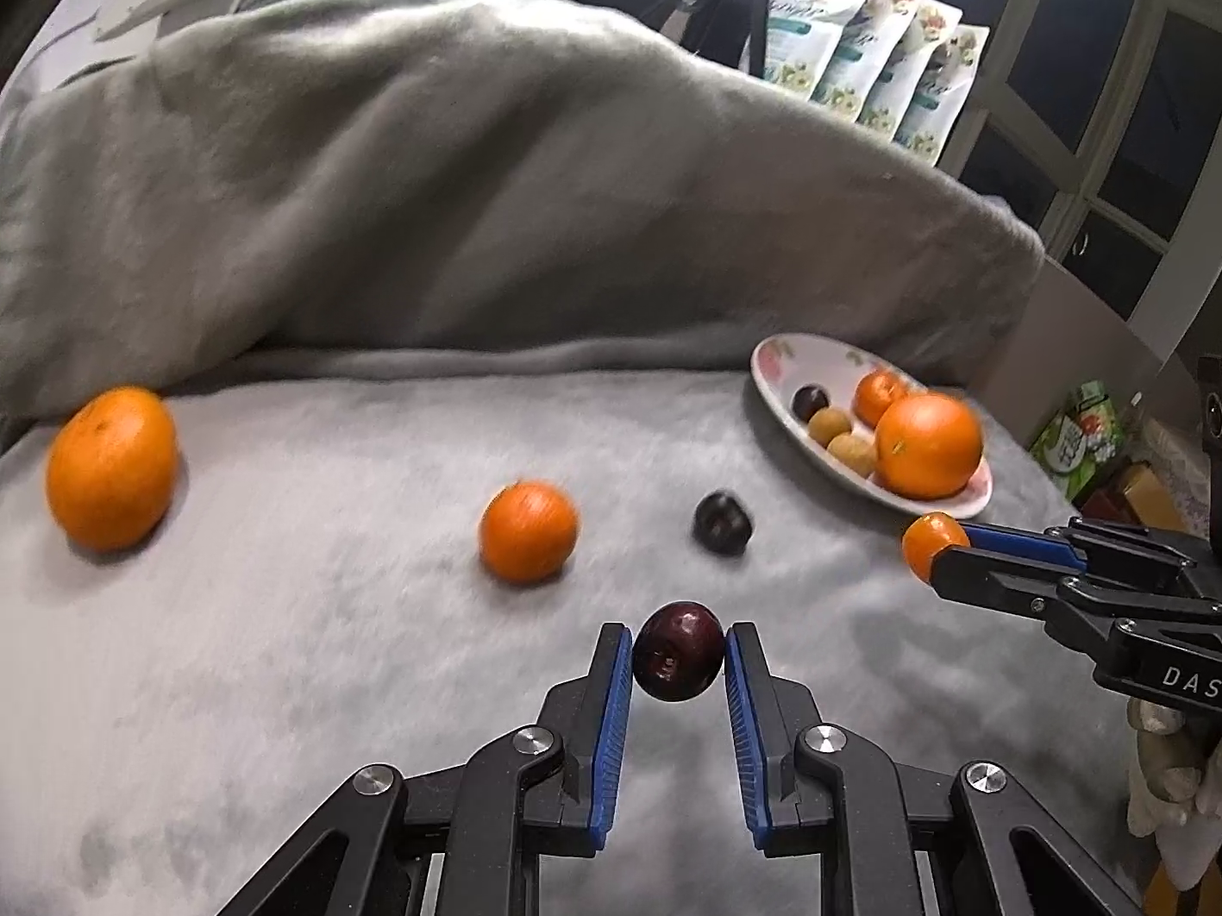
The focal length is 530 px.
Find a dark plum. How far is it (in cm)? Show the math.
Pixel: (677, 651)
Edges: (655, 697), (701, 605)
Apparent size = √((701 - 655)² + (697 - 605)²) = 103 px
Actual size ≈ 2.4 cm
Distance from the camera = focal length · actual size / apparent size = 530 · 2.4 / 103 = 12.3 cm
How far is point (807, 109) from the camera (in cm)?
24.4
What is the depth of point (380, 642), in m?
0.15
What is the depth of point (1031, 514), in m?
0.36
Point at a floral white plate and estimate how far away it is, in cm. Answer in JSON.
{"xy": [786, 363], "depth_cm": 34.5}
